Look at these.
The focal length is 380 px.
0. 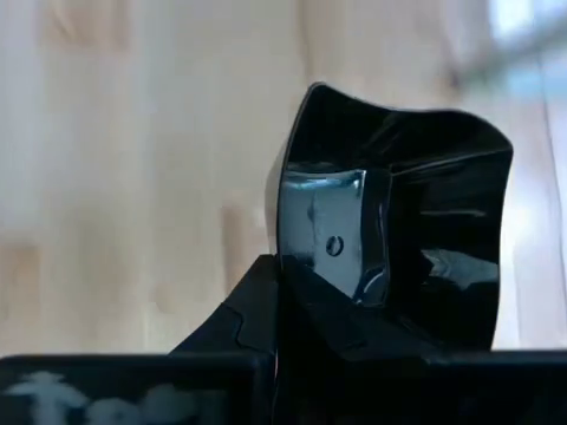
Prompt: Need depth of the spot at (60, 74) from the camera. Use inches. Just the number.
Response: 6.7

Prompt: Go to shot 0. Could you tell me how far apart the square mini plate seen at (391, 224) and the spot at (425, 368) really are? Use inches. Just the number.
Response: 4.7

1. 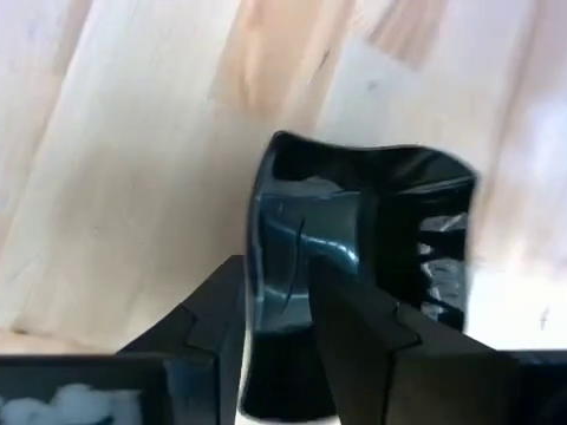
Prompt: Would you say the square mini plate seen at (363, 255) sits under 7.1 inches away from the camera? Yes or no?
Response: yes

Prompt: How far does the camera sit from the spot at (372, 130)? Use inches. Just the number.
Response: 6.4

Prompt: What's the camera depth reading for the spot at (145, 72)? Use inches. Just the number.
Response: 4.8

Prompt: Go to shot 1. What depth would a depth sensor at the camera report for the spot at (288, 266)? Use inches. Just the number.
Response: 5.0

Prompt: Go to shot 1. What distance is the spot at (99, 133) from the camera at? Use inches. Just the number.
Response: 4.6

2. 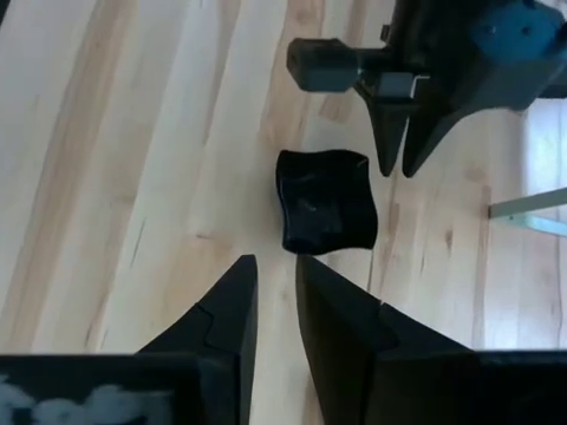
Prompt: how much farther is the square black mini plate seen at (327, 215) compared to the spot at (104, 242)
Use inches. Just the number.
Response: 2.2

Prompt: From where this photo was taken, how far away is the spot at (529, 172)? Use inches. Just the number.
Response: 17.8

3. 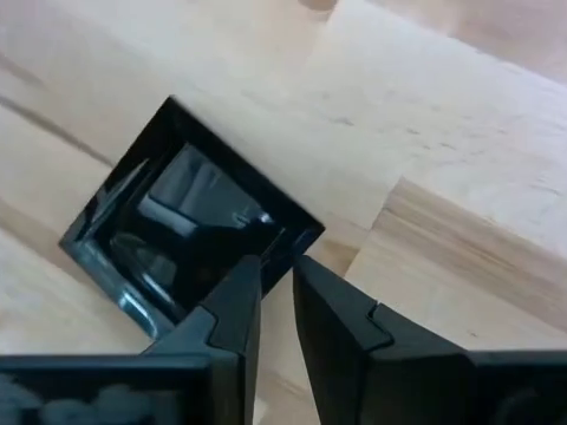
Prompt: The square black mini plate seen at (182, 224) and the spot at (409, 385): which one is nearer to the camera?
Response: spot at (409, 385)

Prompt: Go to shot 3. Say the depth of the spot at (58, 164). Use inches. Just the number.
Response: 5.3

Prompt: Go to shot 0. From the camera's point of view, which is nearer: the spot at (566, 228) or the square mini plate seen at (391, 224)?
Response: square mini plate seen at (391, 224)

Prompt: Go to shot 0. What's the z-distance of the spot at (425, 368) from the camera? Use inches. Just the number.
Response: 1.5

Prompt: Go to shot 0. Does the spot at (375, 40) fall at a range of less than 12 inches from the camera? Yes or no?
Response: yes

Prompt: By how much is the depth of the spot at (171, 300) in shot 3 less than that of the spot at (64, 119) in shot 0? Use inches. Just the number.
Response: 1.4

